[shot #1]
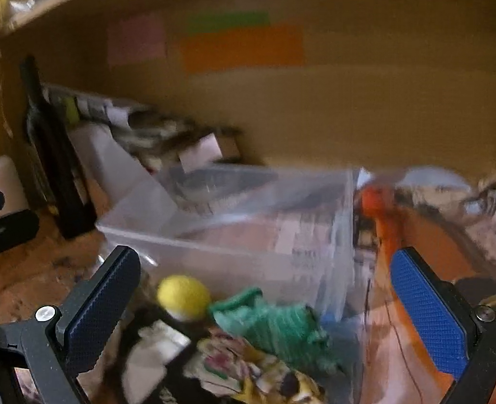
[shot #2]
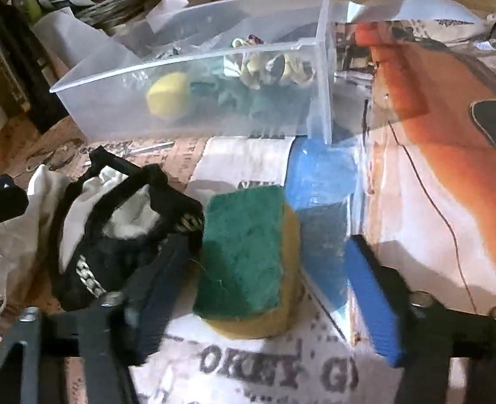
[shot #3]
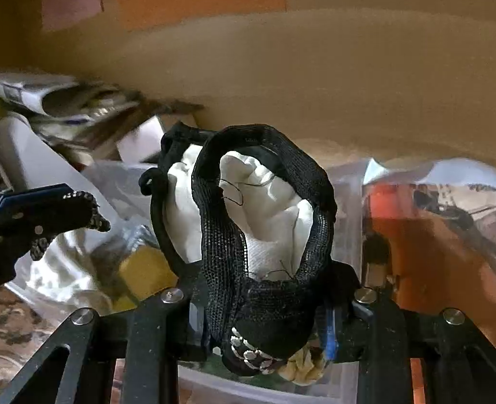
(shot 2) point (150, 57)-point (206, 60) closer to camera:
point (206, 60)
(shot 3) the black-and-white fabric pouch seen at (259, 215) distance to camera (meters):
0.10
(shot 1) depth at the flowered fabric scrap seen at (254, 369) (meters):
0.15
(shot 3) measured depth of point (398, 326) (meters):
0.07
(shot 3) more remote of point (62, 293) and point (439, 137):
point (439, 137)
